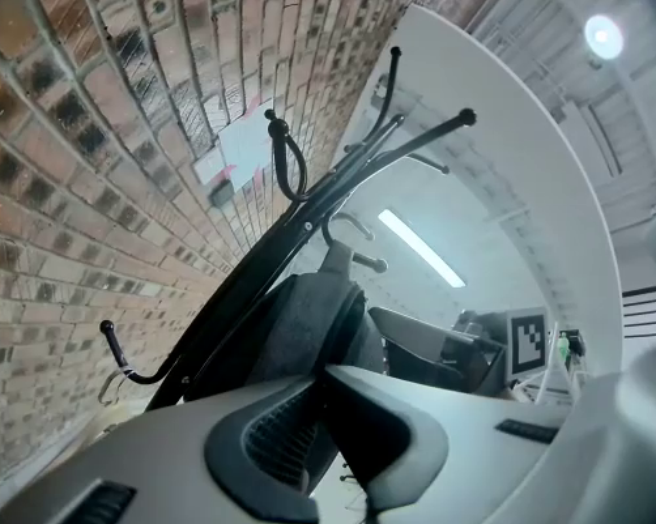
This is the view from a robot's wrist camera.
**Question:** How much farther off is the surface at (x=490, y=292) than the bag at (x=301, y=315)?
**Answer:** 1.981 m

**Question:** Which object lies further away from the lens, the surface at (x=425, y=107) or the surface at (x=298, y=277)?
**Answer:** the surface at (x=425, y=107)

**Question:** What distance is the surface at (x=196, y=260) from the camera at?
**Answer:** 0.741 m

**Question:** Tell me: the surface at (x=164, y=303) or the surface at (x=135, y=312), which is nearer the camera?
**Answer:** the surface at (x=135, y=312)

